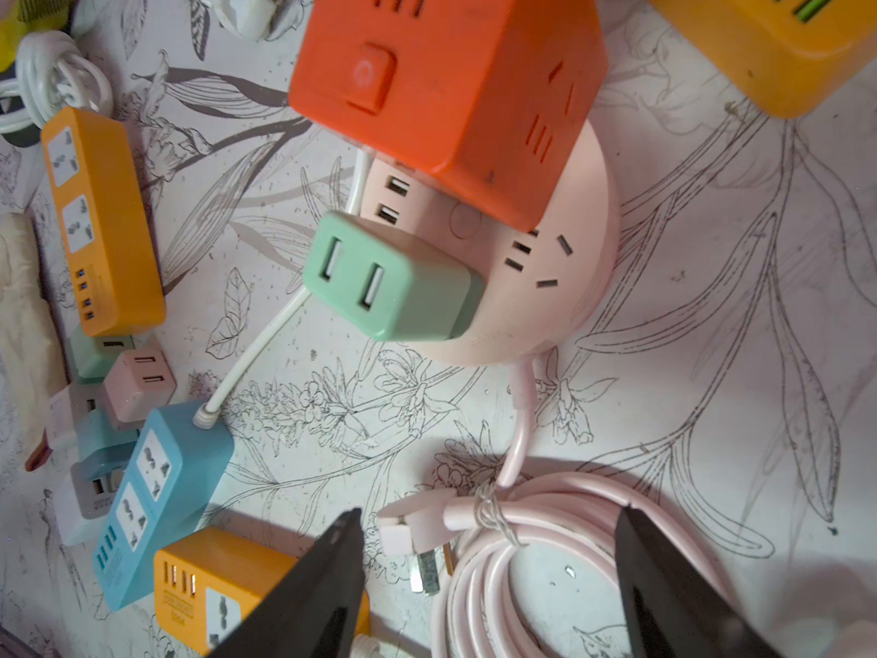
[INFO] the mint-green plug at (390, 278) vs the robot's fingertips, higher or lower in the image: Higher.
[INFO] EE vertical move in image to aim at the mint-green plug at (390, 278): Up.
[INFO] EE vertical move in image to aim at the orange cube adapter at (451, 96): Up.
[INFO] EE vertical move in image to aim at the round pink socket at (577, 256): Up.
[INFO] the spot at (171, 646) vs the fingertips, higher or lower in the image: Lower.
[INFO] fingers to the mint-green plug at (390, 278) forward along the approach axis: 3.3 centimeters.
